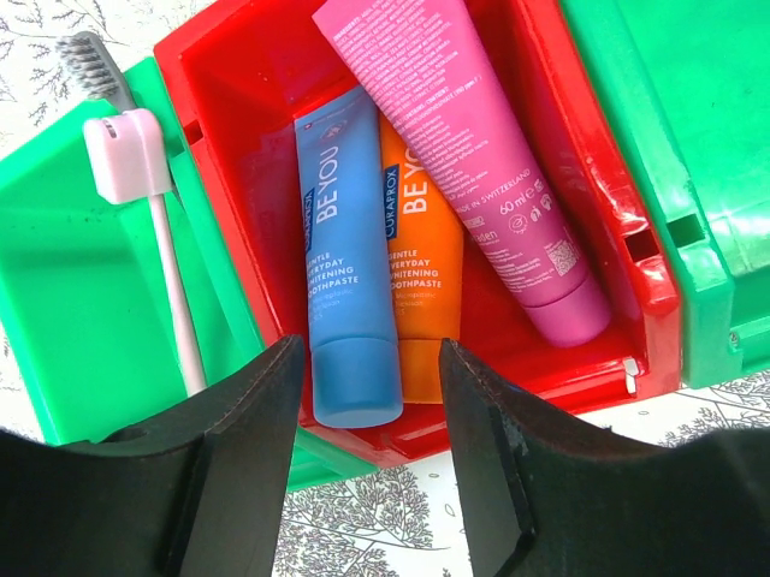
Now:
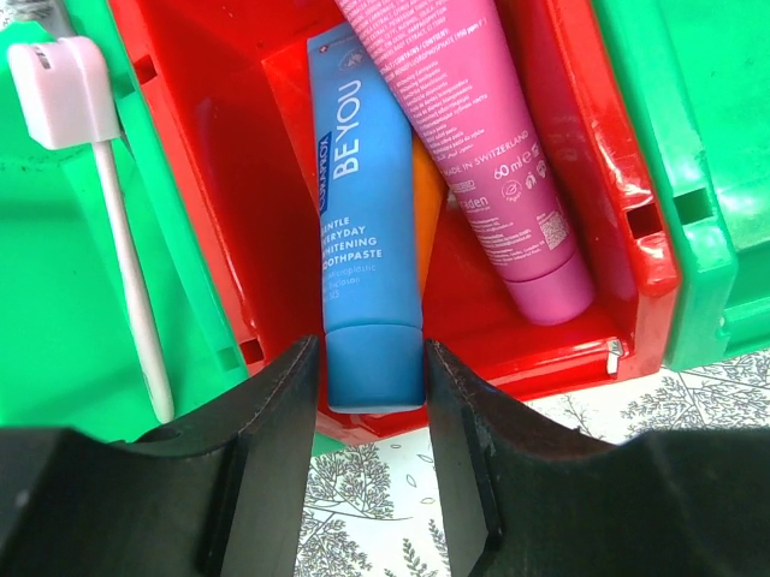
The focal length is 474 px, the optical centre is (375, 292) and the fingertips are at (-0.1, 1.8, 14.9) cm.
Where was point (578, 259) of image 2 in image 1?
[591, 282]
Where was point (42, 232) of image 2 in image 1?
[102, 275]
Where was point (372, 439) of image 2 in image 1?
[403, 461]
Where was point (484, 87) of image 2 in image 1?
[484, 134]
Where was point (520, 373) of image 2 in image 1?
[544, 392]
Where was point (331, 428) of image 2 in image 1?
[365, 451]
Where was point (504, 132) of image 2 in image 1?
[507, 172]
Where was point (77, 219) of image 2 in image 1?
[131, 262]
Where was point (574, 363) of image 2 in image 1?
[594, 383]
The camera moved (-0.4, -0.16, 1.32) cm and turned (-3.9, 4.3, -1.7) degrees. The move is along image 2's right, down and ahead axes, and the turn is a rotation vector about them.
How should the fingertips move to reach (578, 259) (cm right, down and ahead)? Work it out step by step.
In image 1: (591, 282)
Lens distortion: small
Corrected for the turn = (591, 282) rotated by (3.9, -4.3, 1.7) degrees = (551, 256)
Shift in x = 551 - 578 = -27 px
Pixels from centre = 551 - 375 = 176 px
Depth = (focal length * move right - pixels from centre * move ahead) / shift = (474 * (-0.4) - 176 * 1.32) / (-27) = (-189.6 - 232.32) / (-27) = -421.92 / (-27) = 15.6 cm
Right of the camera = (x - centre x) * depth / focal length = (578 - 375) * 15.6 / 474 = 6.7 cm
Down from the camera = (y - centre y) * depth / focal length = (259 - 292) * 15.6 / 474 = -1.1 cm
Offset = (right, down, depth) - fingertips = (6.7, -1.1, 15.6) - (-0.1, 1.8, 14.9) = (6.8, -2.9, 0.7) cm
Would closing now pinch that exact spot? no
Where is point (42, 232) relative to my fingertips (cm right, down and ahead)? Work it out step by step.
In image 1: (102, 275)
Lens distortion: small, but the shift is too small to rely on once the turn is undone
Estimated depth: about 21.6 cm
Right of the camera: about -15.4 cm
Down from the camera: about -2.8 cm
Offset = (right, down, depth) - fingertips = (-15.4, -2.8, 21.6) - (-0.1, 1.8, 14.9) = (-15.3, -4.6, 6.7) cm
Would closing now pinch that exact spot? no
